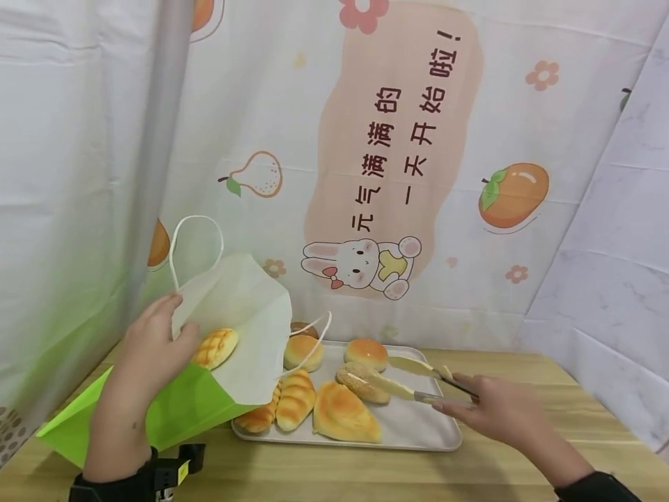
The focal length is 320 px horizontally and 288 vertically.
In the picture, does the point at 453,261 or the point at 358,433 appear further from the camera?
the point at 453,261

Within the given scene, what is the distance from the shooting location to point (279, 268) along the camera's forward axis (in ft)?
2.20

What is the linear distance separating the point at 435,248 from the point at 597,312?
386 millimetres

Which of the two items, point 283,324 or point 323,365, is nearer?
point 283,324

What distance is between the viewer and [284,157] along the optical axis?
589 millimetres

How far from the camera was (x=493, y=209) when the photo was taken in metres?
0.66

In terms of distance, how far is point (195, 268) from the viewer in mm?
653

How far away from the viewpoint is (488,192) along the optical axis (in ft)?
2.13

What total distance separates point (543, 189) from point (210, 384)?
0.69 m

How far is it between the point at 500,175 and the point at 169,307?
2.043 feet

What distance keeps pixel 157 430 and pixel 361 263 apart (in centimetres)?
46.1

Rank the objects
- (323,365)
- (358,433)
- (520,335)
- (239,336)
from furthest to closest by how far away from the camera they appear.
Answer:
(520,335) > (323,365) > (239,336) > (358,433)

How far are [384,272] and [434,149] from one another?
28.6cm

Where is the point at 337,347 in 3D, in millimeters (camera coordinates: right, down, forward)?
(7, 239, 727)

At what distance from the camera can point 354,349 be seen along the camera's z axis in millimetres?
702

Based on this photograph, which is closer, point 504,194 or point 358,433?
point 358,433

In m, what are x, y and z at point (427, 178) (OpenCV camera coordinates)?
(0.176, -0.154, 0.623)

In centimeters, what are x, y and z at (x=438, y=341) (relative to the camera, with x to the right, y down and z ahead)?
(24.3, 23.6, 76.8)

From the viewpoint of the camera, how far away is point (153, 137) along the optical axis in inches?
21.83

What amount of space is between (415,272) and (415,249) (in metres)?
0.06

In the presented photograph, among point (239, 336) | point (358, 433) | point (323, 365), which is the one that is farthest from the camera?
point (323, 365)

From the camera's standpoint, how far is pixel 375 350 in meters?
0.68

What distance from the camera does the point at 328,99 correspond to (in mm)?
556
